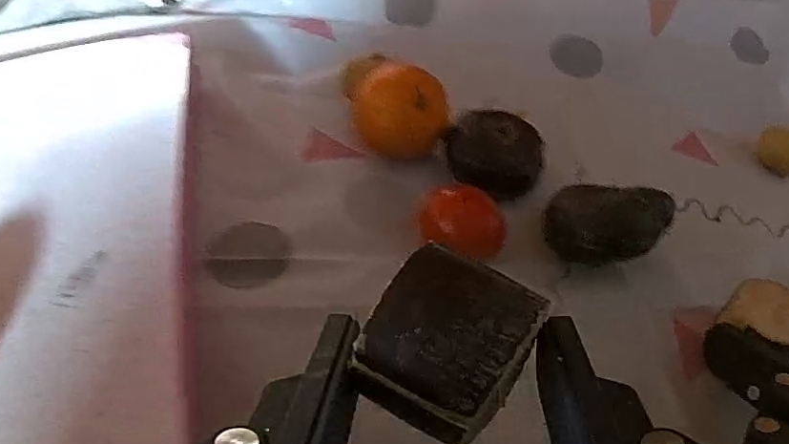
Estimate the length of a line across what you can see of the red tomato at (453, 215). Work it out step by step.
Physical size ≈ 3.1 cm
Endpoints: (423, 203), (504, 235)
Size in the image = √((504 - 423)² + (235 - 203)²) = 87 px
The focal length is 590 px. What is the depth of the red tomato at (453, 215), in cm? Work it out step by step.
Depth = focal length · physical size / size in the image = 590 · 3.1 / 87 = 21.0 cm
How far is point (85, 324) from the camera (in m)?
0.165
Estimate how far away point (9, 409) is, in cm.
13.6
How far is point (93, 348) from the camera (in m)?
0.159
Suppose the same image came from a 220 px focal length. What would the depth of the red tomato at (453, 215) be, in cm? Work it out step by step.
Depth = focal length · physical size / size in the image = 220 · 3.1 / 87 = 7.8 cm
